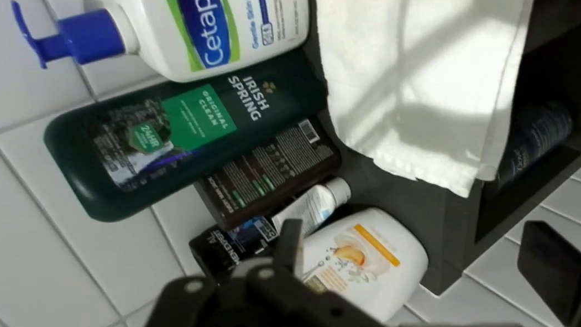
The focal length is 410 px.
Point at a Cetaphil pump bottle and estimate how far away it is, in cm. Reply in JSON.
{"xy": [232, 27], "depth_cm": 31.2}
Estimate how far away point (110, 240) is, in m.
0.37
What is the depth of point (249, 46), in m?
0.33
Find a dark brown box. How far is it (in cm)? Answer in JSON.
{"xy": [271, 174], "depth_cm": 39.0}
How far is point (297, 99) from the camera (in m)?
0.37
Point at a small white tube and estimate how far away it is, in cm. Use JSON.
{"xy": [315, 207], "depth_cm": 42.9}
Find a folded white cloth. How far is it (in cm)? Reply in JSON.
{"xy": [415, 82], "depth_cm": 28.4}
